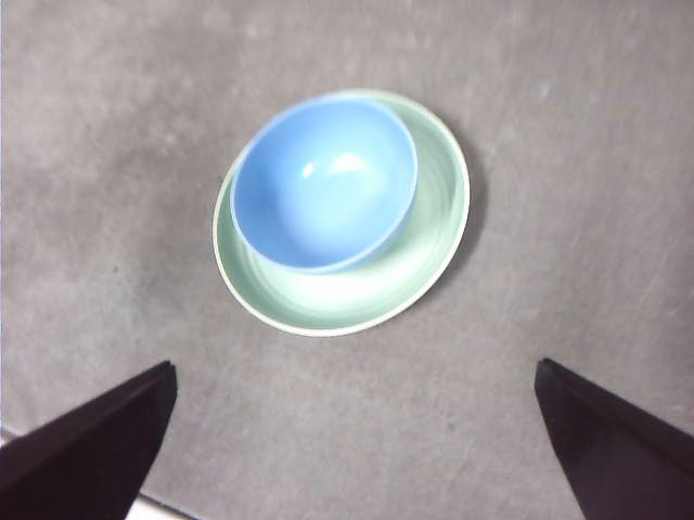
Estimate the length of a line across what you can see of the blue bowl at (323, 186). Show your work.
True span ≈ 13.1 cm
Edges: (290, 268), (363, 99)
Apparent span = √((363 - 290)² + (268 - 99)²) = 184 px
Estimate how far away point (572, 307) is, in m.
0.32
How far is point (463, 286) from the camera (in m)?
0.34
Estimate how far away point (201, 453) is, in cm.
35.3
